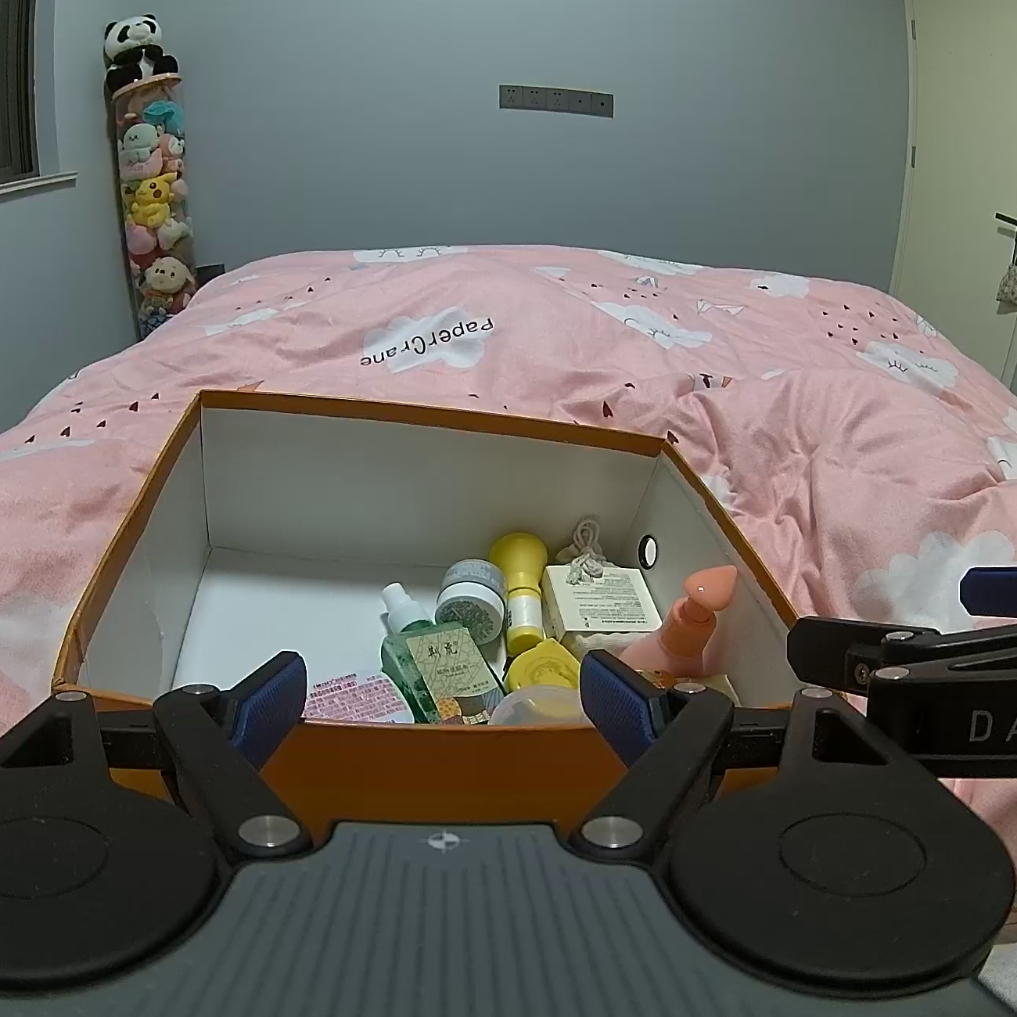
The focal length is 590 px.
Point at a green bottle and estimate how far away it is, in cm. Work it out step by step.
Position in the image: (437, 665)
Endpoints: (394, 681), (469, 633)
Size in the image = sqrt((469 - 394)**2 + (681 - 633)**2) = 89 px
True size ~ 4.7 cm
Distance = focal length * true size / size in the image = 590 * 4.7 / 89 = 31.2 cm
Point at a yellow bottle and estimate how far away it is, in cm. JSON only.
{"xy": [519, 555], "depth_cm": 36.8}
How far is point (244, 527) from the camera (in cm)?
36.3
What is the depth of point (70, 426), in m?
0.48
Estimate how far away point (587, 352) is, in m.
0.66
